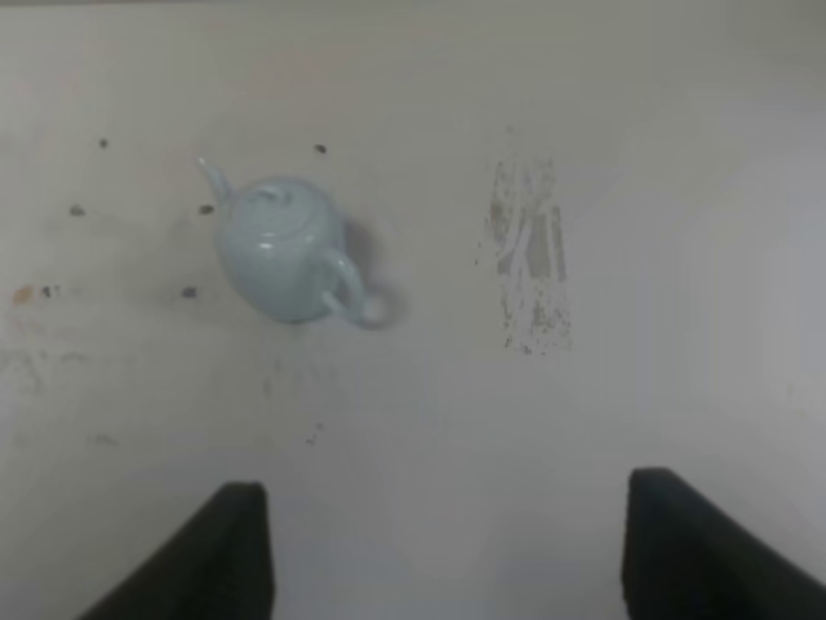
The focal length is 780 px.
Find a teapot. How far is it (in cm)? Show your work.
Position in the image: (279, 233)
Endpoints: (217, 253), (343, 229)
Size in the image = √((343 - 217)² + (253 - 229)²) = 128 px
Actual size ≈ 6.9 cm
Depth = focal length · actual size / size in the image = 780 · 6.9 / 128 = 42.0 cm
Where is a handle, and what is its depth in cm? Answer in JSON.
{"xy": [342, 265], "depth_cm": 42.4}
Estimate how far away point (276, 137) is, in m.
0.568
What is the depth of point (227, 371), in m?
0.440
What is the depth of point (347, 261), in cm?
42.9
